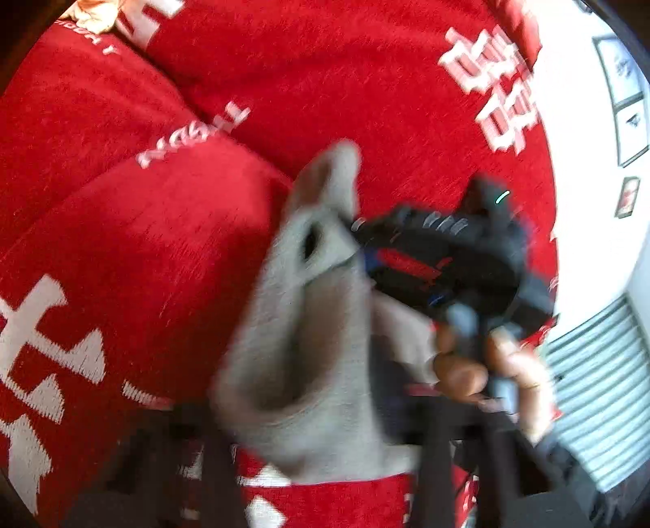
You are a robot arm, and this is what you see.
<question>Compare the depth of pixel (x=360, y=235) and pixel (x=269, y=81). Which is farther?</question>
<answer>pixel (x=269, y=81)</answer>
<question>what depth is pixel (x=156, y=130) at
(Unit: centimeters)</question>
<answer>16.8</answer>
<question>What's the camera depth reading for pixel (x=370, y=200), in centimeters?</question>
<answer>33.5</answer>
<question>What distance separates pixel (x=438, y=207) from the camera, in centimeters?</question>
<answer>34.6</answer>
